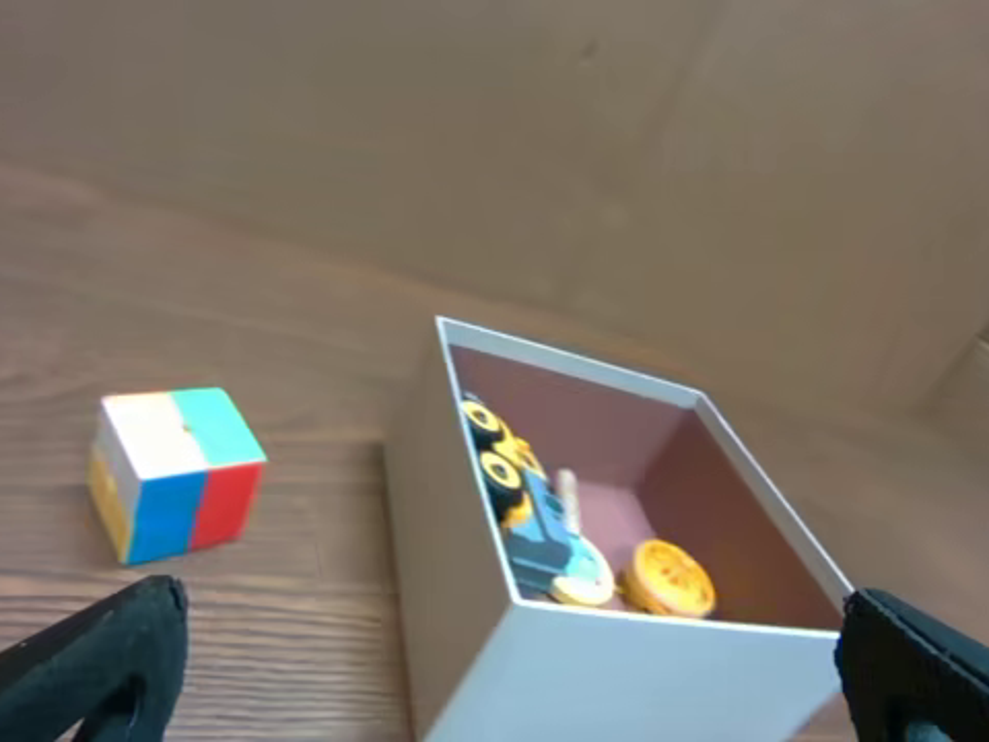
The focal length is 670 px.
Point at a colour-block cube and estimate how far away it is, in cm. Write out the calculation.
Position in the image: (176, 452)
Opposite edges: (92, 486), (259, 451)
Apparent span = sqrt((259 - 92)^2 + (486 - 451)^2) = 171 px
Real span ≈ 7.0 cm
Depth = focal length * real span / apparent span = 670 * 7.0 / 171 = 27.4 cm
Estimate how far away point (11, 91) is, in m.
0.458
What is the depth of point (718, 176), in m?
0.678
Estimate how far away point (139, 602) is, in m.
0.084
